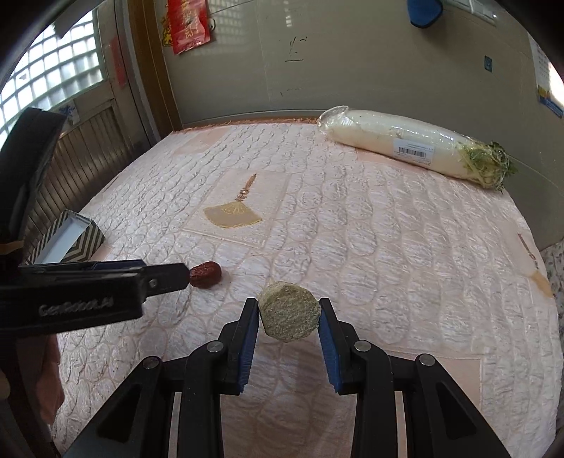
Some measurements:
**Determine whether pixel 373,307 is positioned at a distance of less than 10 inches from the camera.
Options: No | Yes**
Yes

**Which of pixel 374,187 and pixel 227,70 is at the front, depth-wise?
Options: pixel 227,70 | pixel 374,187**
pixel 374,187

**What is the distance between the camera and pixel 391,205?
Options: 13.6 inches | 22.3 inches | 5.1 inches | 8.3 inches**
8.3 inches

**Between pixel 391,205 and pixel 391,382, how far is it?
Options: 7.8 inches | 27.9 inches | 14.8 inches**
7.8 inches

**Pixel 425,109 and pixel 374,187: distance?
Options: 9.8 inches | 31.2 inches | 17.5 inches**
17.5 inches

